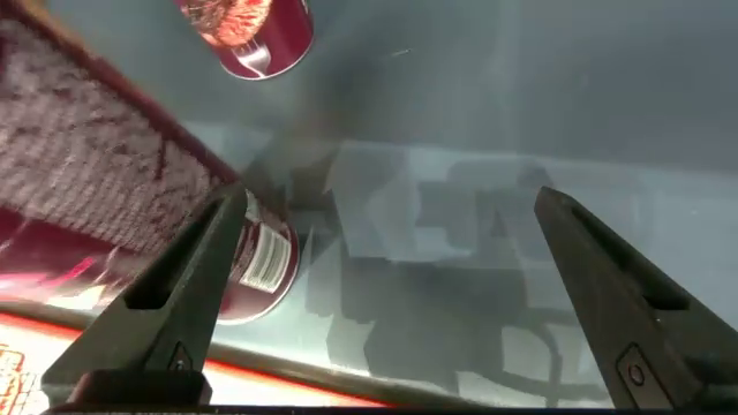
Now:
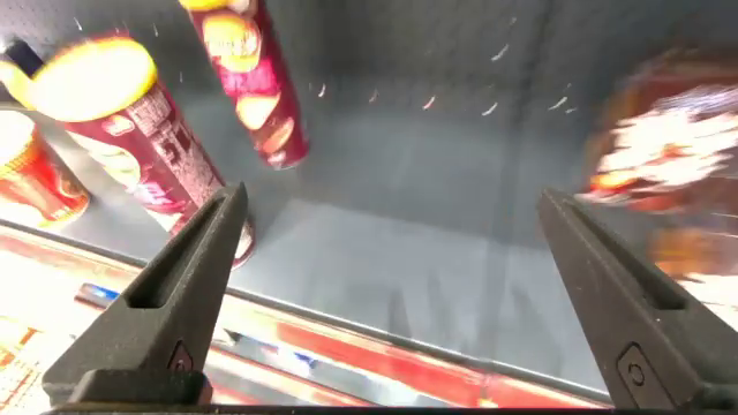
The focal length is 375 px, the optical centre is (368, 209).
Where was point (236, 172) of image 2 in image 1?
[183, 96]
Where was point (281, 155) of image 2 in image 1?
[262, 49]
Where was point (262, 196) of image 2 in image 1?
[241, 138]
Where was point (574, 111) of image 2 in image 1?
out of view
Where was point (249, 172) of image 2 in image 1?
[207, 92]
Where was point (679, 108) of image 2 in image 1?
out of view
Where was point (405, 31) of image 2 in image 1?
out of view
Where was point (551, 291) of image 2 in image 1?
out of view
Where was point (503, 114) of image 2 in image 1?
out of view
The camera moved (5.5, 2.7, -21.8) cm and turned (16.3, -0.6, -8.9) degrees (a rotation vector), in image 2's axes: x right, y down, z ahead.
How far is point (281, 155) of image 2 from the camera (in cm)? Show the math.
In image 1: (262, 49)
Lens distortion: small
With the camera's turn undone = (262, 49) rotated by (-16.3, 0.6, 8.9) degrees = (290, 151)
Parallax in x = 290 − 281 = 9 px, too small to triangulate
Estimated depth ≈ 46.6 cm
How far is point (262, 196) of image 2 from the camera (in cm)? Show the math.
In image 1: (241, 138)
Lens distortion: small
With the camera's turn undone = (241, 138) rotated by (-16.3, 0.6, 8.9) degrees = (252, 227)
Parallax in y = 227 − 196 = 31 px
Pixels from centre = 227 − 209 = 18 px
Depth = (focal length × move down − pixels from centre × move ahead) ÷ parallax = (375 × 2.7 − 18 × (-21.8)) ÷ 31 = (1012.5 − (-392.4)) ÷ 31 = 1404.9 ÷ 31 = 45.3 cm
